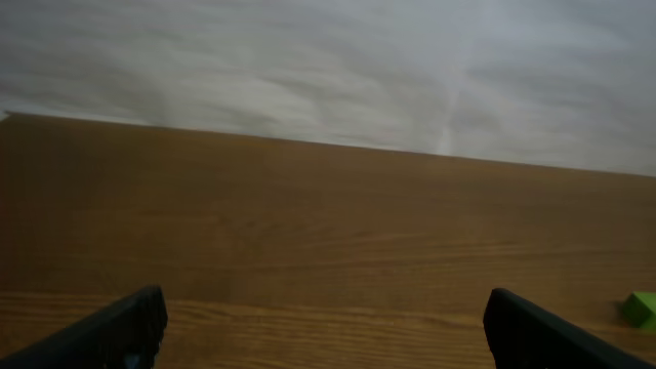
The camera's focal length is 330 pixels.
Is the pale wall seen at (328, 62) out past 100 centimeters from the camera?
No
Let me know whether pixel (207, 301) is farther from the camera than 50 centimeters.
No
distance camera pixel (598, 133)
I'd estimate 63.7 centimeters.
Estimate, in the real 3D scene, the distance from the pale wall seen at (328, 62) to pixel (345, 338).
Around 44.6 centimeters, point to point.
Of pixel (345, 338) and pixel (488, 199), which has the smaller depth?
That would be pixel (345, 338).
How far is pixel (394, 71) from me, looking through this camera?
Roughly 57.5 centimeters from the viewpoint.
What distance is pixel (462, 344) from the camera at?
28.9 centimeters, roughly.
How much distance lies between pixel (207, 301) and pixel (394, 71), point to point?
Somewhere around 47.0 centimeters.
